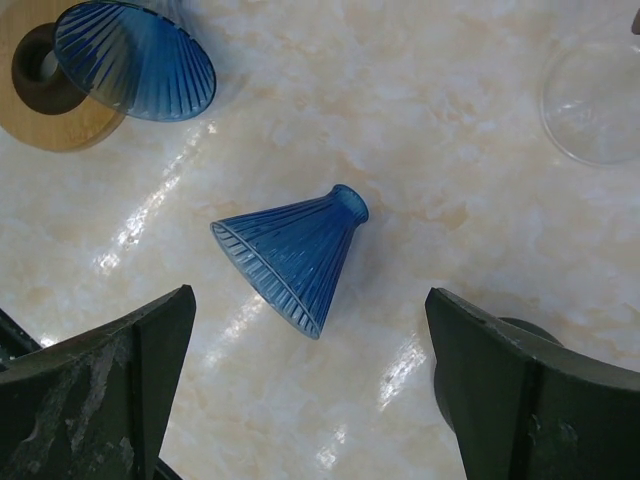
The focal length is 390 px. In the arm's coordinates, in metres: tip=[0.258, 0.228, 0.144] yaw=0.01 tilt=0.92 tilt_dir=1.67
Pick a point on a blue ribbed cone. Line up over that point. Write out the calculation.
Blue ribbed cone: pixel (290, 249)
Going straight down, the gripper lands at: (325, 285)
Error right in the picture ≈ -0.019 m
Error up in the picture ≈ 0.020 m
Picture right, in the arm's axes = (cos(yaw), sin(yaw)) = (cos(0.01), sin(0.01)) = (1.000, 0.010)
Picture up, in the arm's axes = (-sin(yaw), cos(yaw)) = (-0.010, 1.000)
Move = error right · picture right + error up · picture up = -0.019 · (1.000, 0.010) + 0.020 · (-0.010, 1.000) = (-0.019, 0.020) m
Goal = tip + move = (0.258, 0.228) + (-0.019, 0.020) = (0.239, 0.248) m
Length of the move = √((-0.019)² + 0.020²) = 0.028 m
Lined up to begin with (within 0.02 m)? 0.028 ≥ 0.02, so no
